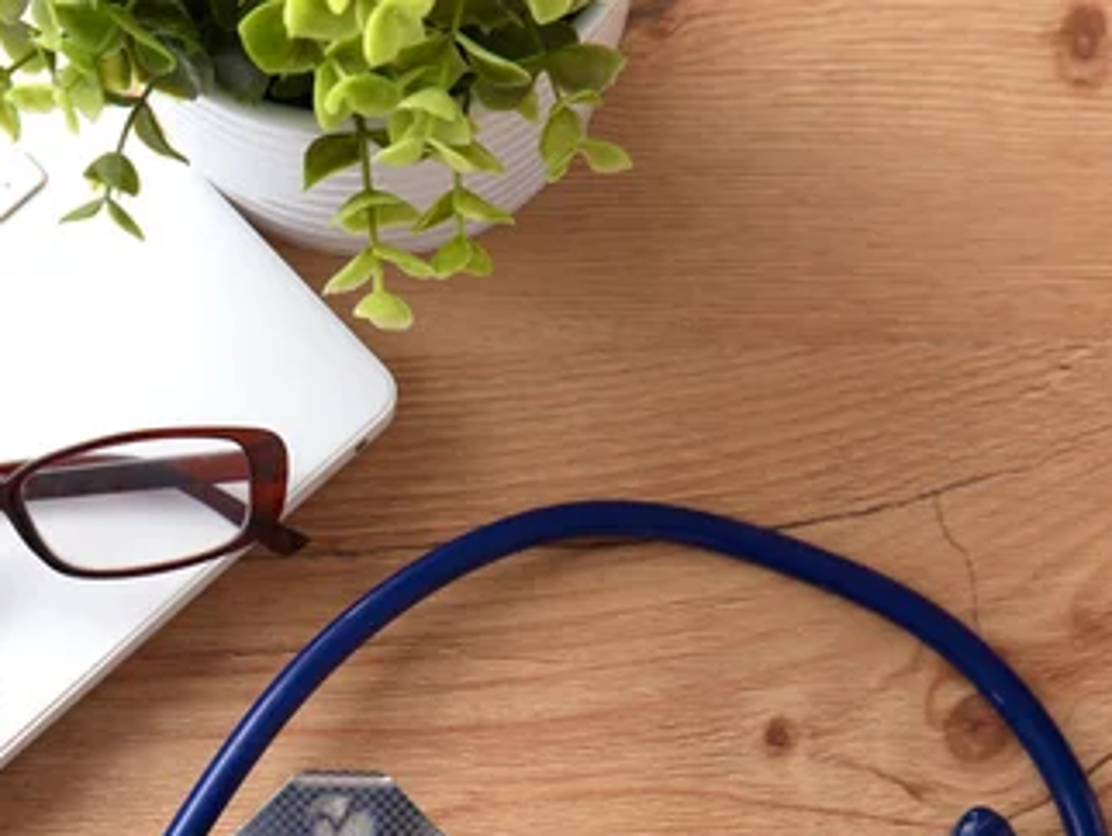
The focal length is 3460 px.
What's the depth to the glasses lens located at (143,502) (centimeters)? 79.0 centimeters
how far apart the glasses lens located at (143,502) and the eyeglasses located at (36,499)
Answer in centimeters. 2.5 centimeters
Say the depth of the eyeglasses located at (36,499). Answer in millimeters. 785 millimeters
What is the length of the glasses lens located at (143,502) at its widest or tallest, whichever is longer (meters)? 0.051 meters
